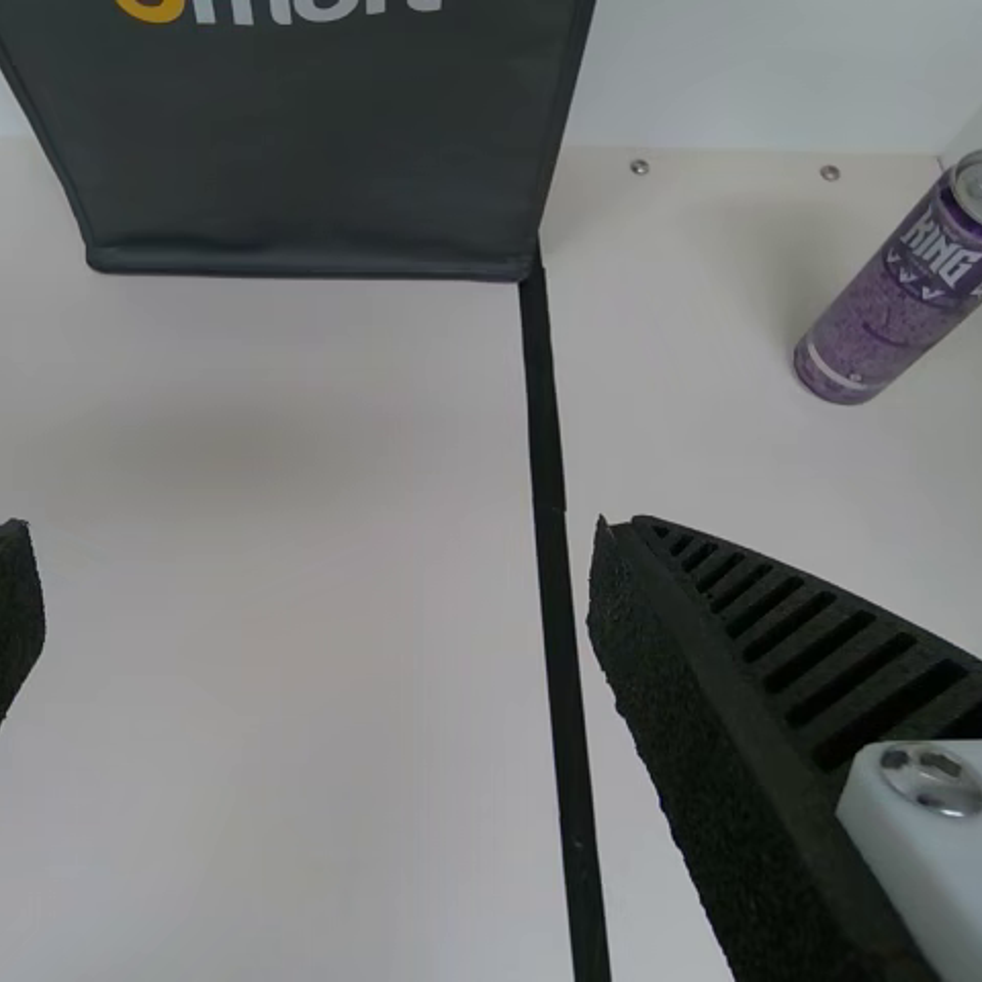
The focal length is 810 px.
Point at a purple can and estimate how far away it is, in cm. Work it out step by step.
Position in the image: (907, 297)
Edge pixels: (884, 245), (968, 316)
Apparent span = sqrt((968 - 884)^2 + (316 - 245)^2) = 110 px
Physical span: about 5.6 cm
Distance = focal length * physical span / apparent span = 810 * 5.6 / 110 = 41.2 cm
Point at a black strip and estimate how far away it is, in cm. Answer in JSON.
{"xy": [557, 573], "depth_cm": 45.5}
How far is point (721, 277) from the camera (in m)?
0.543
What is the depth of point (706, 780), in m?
0.079
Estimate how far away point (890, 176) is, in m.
0.582
